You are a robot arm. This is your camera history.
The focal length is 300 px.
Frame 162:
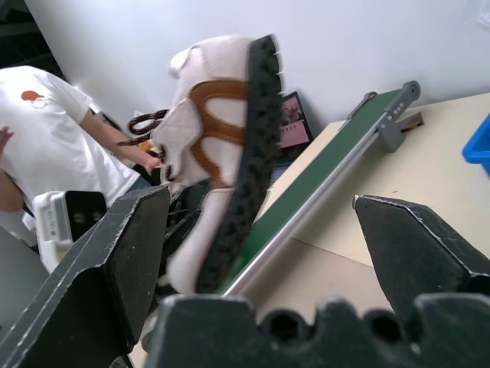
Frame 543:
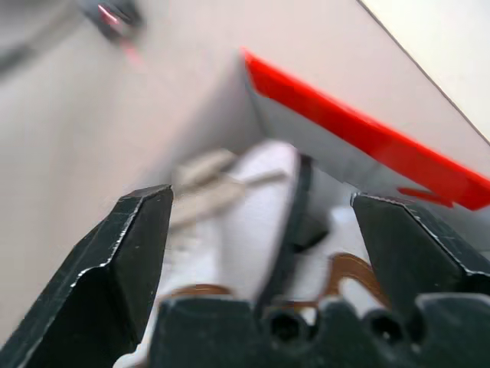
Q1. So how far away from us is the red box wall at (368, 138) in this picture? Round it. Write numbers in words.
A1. thirteen centimetres

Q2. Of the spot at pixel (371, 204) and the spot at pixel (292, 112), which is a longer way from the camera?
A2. the spot at pixel (292, 112)

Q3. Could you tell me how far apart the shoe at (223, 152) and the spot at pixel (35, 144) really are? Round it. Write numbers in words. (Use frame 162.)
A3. one hundred one centimetres

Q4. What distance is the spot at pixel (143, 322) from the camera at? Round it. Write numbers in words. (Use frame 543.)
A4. seven centimetres

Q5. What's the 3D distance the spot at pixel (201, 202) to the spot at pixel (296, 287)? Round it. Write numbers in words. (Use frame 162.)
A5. thirty-three centimetres

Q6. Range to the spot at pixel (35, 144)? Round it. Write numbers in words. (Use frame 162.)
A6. ninety-five centimetres

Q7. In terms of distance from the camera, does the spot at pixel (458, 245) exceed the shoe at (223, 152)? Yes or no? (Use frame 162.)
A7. no

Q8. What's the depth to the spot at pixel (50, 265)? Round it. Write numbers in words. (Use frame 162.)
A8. twenty centimetres

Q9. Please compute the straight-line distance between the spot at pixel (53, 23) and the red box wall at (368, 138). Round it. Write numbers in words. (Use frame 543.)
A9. twenty-nine centimetres

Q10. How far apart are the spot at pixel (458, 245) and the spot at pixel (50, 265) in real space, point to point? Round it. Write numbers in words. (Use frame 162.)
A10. twenty-three centimetres

